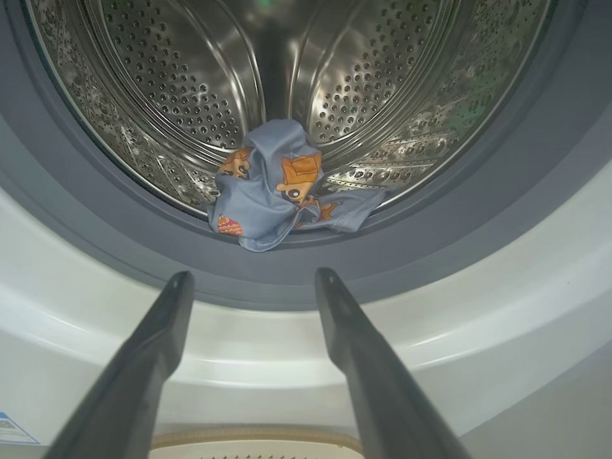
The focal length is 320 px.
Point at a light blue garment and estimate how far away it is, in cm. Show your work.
Location: (267, 203)
Opposite edges: (251, 251), (319, 160)
Size in pixels = √((319 - 251)² + (251 - 160)²) = 114 px
True size ≈ 9.2 cm
Depth = focal length · true size / size in pixels = 320 · 9.2 / 114 = 25.8 cm
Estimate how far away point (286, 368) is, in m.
0.263
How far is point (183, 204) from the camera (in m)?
0.254
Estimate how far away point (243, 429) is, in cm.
30.4
